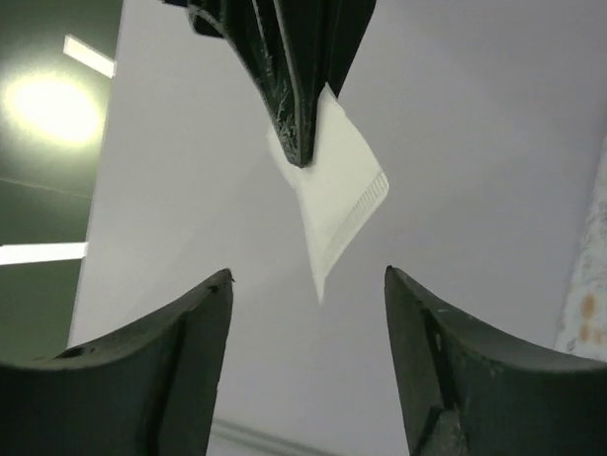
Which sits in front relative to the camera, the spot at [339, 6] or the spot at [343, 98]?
the spot at [339, 6]
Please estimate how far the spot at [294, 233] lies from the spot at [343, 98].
26.7 centimeters
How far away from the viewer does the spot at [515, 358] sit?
6.9 centimeters
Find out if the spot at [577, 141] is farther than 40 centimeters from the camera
yes
